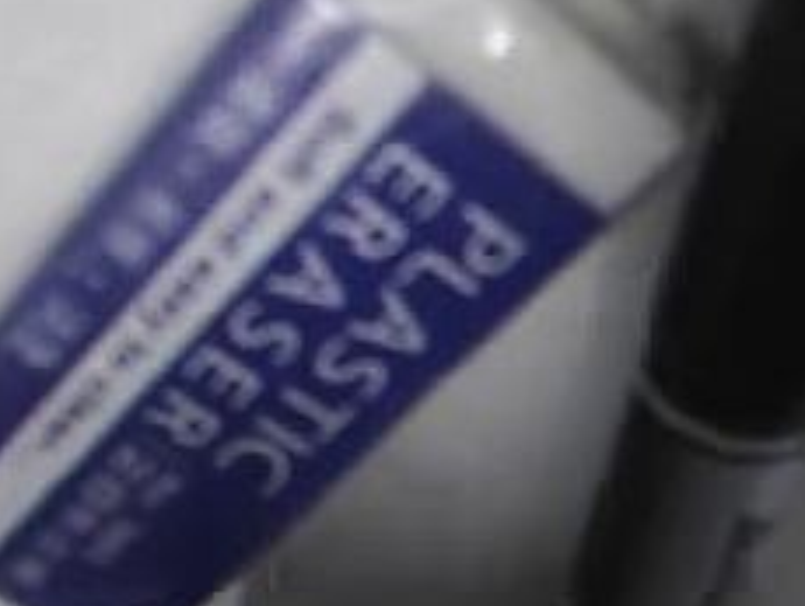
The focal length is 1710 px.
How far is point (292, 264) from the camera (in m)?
0.088
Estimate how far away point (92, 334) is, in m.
0.092
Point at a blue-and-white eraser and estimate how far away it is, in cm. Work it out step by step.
Location: (404, 134)
Endpoints: (124, 165), (396, 423)
Span in pixels = sqrt((396 - 124)^2 + (423 - 165)^2) = 375 px
Physical span ≈ 2.0 cm
Distance from the camera = focal length * physical span / span in pixels = 1710 * 2.0 / 375 = 9.1 cm
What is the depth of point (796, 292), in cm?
8.6
